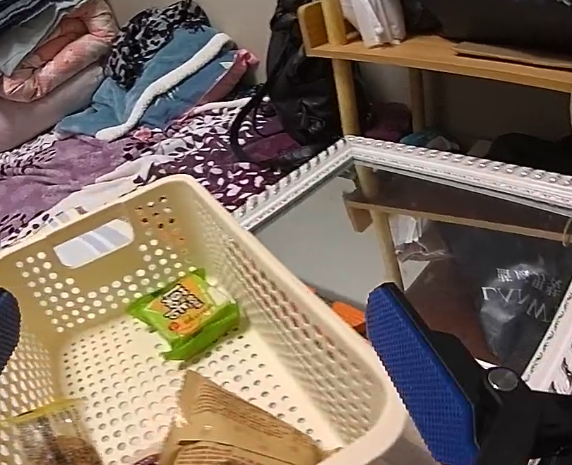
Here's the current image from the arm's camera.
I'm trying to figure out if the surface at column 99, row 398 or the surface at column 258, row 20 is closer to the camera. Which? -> surface at column 99, row 398
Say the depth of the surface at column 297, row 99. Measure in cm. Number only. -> 79.3
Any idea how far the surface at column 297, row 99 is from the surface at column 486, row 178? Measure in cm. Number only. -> 44.7
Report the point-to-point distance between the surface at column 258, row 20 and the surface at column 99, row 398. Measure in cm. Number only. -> 104.2
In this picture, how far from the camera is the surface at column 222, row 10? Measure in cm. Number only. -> 113.8
